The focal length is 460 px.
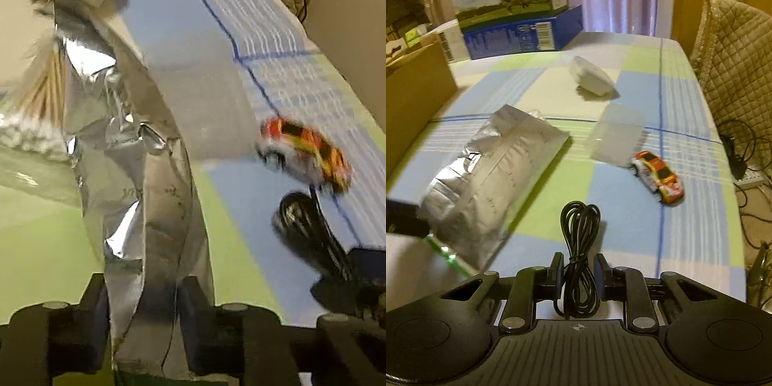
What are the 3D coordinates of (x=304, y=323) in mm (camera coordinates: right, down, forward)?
(60, 69, 234)

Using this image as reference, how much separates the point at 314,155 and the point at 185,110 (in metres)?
0.082

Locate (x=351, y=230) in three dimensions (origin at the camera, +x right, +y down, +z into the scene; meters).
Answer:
(0.099, 0.024, 0.278)

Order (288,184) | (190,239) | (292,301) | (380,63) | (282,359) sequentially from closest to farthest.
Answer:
(282,359) < (190,239) < (292,301) < (288,184) < (380,63)

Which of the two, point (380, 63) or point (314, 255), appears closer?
point (314, 255)

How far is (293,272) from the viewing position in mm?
248

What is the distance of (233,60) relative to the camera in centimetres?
31.7

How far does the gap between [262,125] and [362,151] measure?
90 mm

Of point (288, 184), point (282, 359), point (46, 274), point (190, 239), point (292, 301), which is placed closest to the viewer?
point (282, 359)

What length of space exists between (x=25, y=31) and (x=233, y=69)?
0.142m

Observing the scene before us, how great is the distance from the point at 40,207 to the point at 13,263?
0.104 feet

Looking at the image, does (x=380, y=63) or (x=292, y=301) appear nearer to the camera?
(x=292, y=301)

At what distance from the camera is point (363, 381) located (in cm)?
7.0

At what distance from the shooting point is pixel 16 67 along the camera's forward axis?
24.9cm

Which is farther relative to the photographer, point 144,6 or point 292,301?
point 144,6

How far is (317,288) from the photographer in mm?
237

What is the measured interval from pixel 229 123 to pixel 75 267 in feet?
0.439

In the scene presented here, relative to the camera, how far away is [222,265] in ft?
0.771

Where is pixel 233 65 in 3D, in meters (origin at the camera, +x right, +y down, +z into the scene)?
(0.029, -0.089, 0.315)

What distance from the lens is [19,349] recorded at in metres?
0.079

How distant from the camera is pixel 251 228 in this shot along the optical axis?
0.829ft

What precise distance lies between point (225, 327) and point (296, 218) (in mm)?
148

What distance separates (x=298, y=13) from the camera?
923 millimetres
